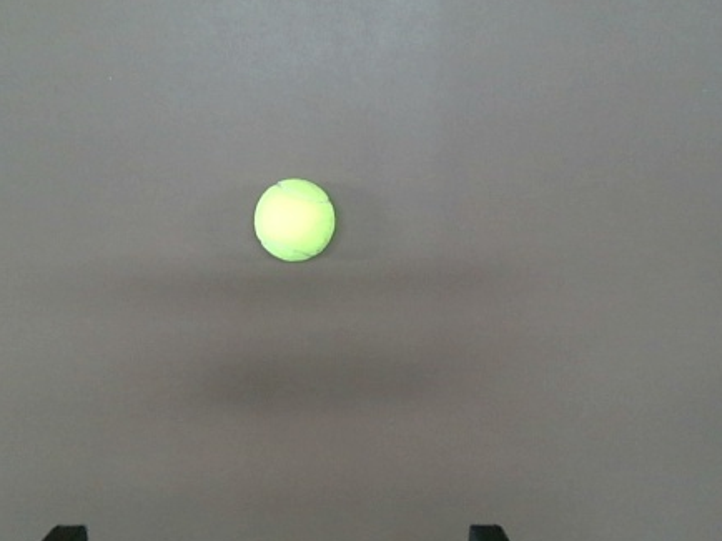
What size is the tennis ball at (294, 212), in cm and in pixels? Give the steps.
Actual span ≈ 6.5 cm
Edge pixels: (294, 178), (294, 260)
Span in the image = 260 − 178 = 82 px
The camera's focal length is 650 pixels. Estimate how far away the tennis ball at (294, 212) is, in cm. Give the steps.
Depth = focal length × actual span / span in the image = 650 × 6.5 / 82 = 51.5 cm
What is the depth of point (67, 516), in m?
0.628
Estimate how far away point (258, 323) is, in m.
0.581
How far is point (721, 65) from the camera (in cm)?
52.5
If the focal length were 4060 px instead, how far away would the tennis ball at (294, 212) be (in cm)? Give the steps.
Depth = focal length × actual span / span in the image = 4060 × 6.5 / 82 = 321.8 cm
